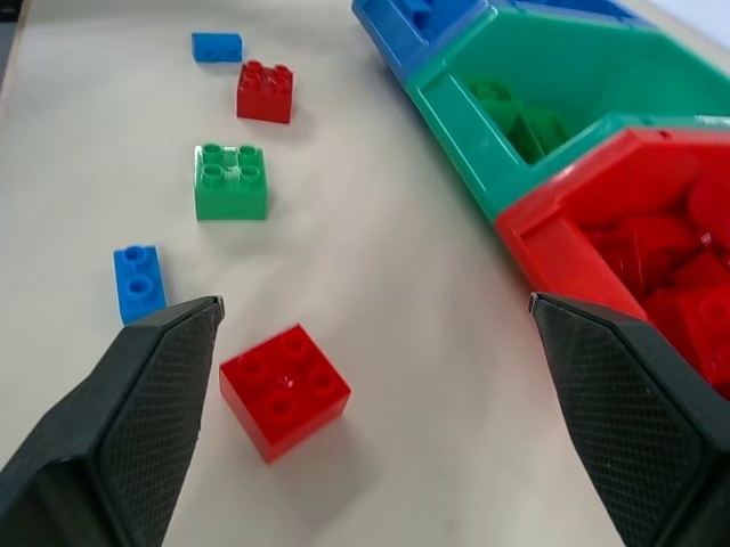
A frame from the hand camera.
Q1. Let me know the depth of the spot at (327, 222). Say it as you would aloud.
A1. Twenty-three centimetres.

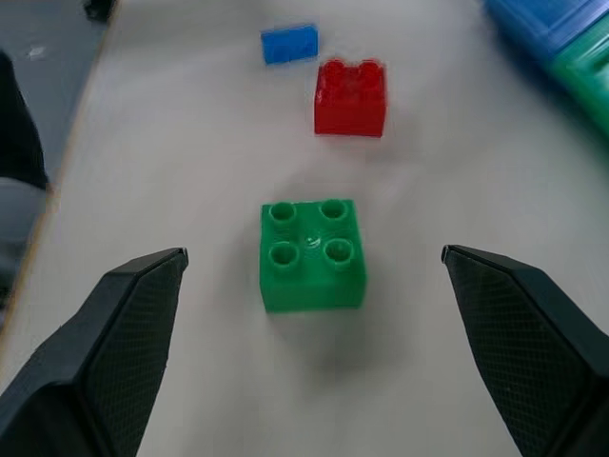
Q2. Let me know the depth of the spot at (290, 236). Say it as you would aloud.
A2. Twelve centimetres.

